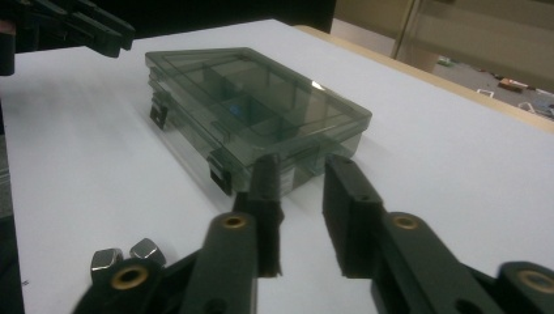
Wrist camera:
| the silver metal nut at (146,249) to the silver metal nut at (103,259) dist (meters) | 0.02 |
